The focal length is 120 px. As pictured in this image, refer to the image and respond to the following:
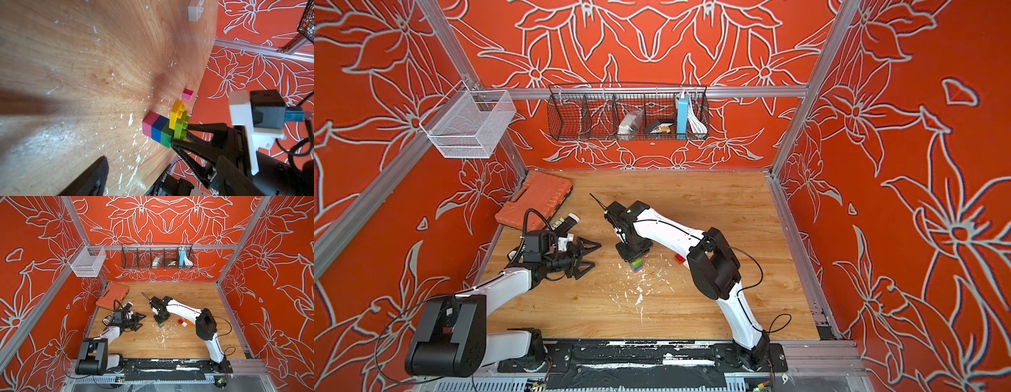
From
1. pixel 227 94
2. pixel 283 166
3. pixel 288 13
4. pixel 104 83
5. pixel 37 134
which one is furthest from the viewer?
pixel 227 94

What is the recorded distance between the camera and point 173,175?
0.817 meters

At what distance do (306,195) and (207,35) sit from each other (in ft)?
1.657

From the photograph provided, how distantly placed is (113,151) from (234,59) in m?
0.871

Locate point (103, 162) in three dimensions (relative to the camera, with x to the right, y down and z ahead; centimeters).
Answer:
(-3.9, 4.5, 9.5)

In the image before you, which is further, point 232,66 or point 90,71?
point 232,66

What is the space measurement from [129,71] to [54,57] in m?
0.077

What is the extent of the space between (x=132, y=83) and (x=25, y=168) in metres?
0.113

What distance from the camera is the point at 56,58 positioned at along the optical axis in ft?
0.271

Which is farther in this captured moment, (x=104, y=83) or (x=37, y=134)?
(x=104, y=83)

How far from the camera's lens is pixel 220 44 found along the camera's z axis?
794 millimetres

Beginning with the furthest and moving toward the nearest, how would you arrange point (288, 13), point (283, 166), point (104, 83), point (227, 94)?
point (227, 94) → point (288, 13) → point (283, 166) → point (104, 83)

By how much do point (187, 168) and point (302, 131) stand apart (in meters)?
0.641

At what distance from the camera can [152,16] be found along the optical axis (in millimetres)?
154

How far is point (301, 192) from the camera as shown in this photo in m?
0.145

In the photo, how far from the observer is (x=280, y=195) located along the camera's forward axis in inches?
6.00

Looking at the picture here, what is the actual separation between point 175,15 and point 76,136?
218 mm

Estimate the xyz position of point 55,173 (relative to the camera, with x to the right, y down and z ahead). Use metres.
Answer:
(-0.085, 0.059, 0.109)

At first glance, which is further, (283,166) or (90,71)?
(283,166)

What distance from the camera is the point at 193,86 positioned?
1.812ft

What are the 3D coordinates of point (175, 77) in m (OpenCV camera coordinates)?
(0.045, -0.048, 0.299)

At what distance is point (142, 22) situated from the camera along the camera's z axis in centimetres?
14.1

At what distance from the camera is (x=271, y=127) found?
0.432 feet
